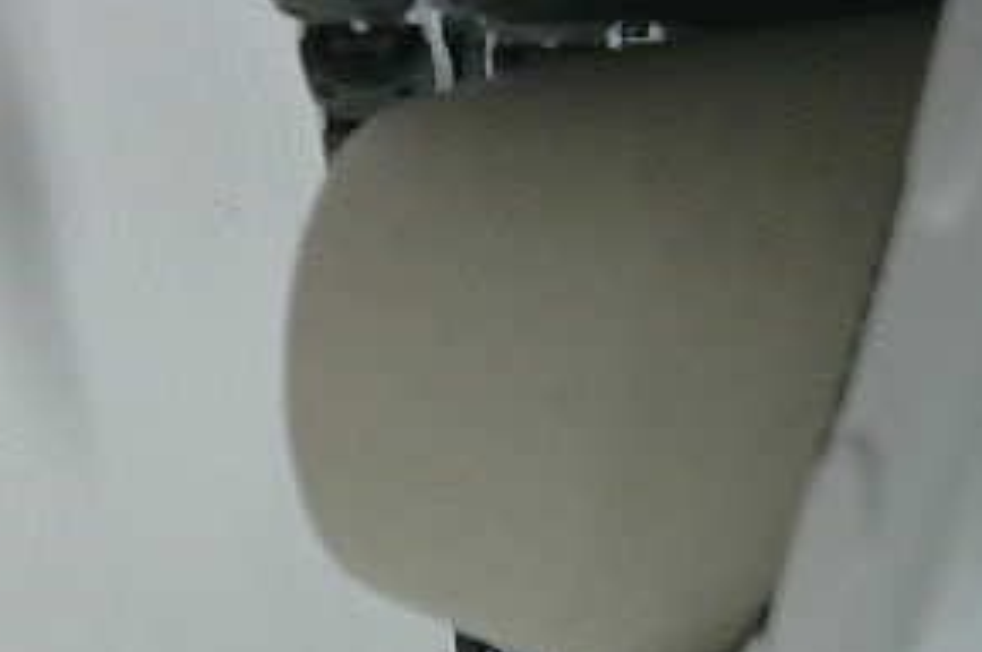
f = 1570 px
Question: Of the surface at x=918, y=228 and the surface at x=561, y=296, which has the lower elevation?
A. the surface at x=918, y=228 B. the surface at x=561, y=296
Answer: B. the surface at x=561, y=296

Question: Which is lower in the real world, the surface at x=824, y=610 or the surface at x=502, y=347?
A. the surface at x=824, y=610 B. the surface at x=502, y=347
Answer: B. the surface at x=502, y=347

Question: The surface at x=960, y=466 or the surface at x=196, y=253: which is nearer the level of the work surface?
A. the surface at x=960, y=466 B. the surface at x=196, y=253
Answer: B. the surface at x=196, y=253

